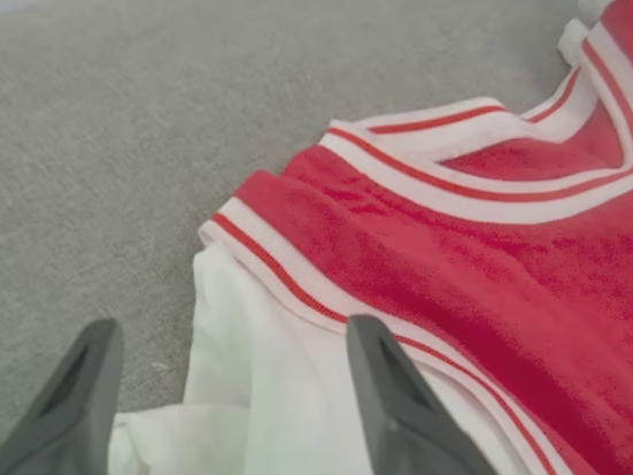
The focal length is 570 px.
- So how far away from us is the surface at (213, 277) in this picture?
[A] 26 cm [B] 16 cm [C] 41 cm
- [B]
- Estimate the distance that separates the surface at (216, 101) and the surface at (213, 277).
[A] 2 cm [B] 6 cm [C] 11 cm [D] 4 cm
- [C]
- How far off is the surface at (259, 128) from the surface at (311, 12)?
[A] 10 cm [B] 5 cm
- [A]
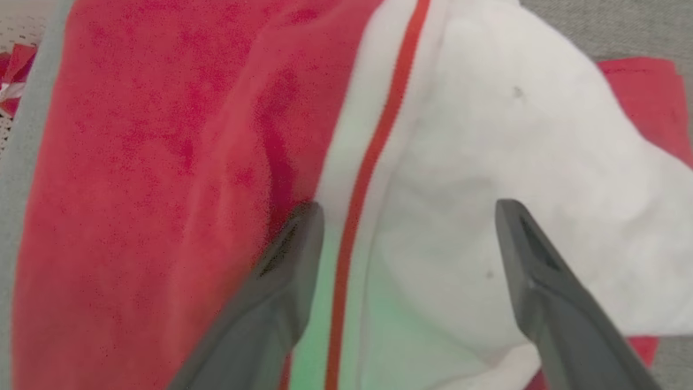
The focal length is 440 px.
- So how far away from us is the surface at (547, 3) in this picture?
[A] 26 cm [B] 11 cm [C] 17 cm
- [C]
- Estimate the distance that separates the surface at (610, 215) and the surface at (584, 14).
[A] 19 cm [B] 10 cm
- [B]
- How far off is the surface at (551, 8) from the surface at (691, 250)?
[A] 11 cm [B] 34 cm [C] 20 cm
- [A]
